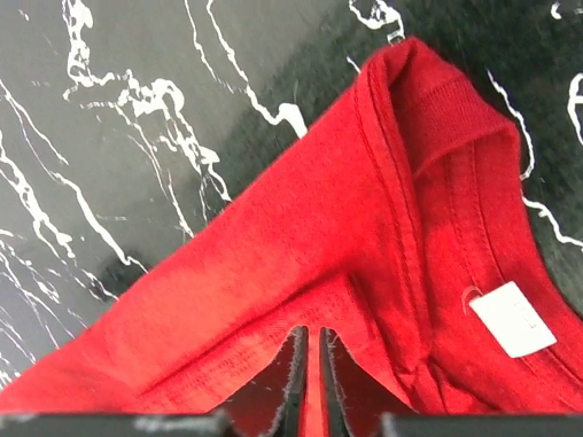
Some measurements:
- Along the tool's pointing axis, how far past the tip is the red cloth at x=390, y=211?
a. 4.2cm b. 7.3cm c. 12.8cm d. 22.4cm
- a
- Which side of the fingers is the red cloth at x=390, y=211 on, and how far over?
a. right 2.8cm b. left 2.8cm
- a
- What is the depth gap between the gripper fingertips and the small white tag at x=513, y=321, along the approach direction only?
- 1.2cm
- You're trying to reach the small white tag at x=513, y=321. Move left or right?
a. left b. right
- b
